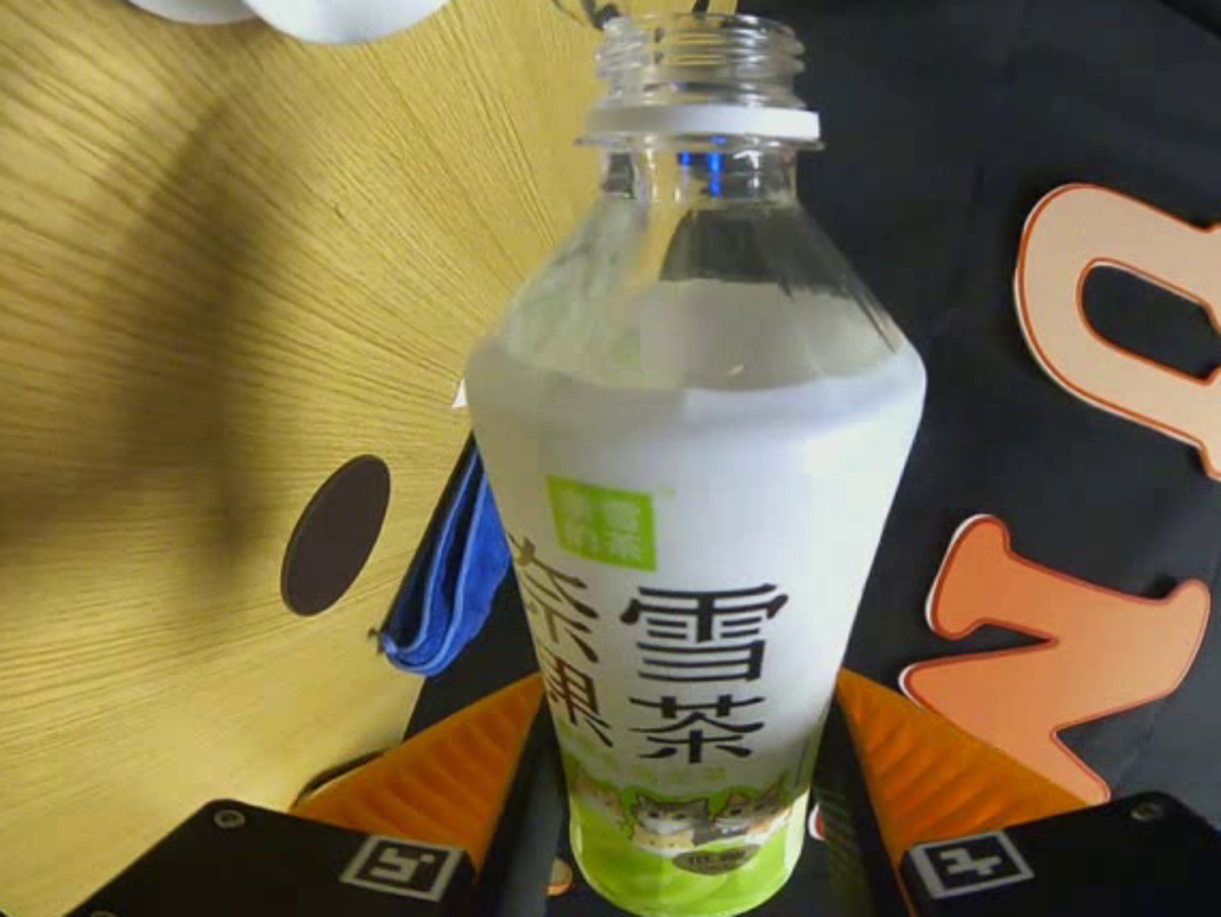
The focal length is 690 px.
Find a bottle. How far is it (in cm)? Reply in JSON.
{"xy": [699, 367], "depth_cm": 7.2}
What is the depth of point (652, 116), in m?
0.078
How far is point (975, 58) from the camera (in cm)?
54.1
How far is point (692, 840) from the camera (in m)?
0.106
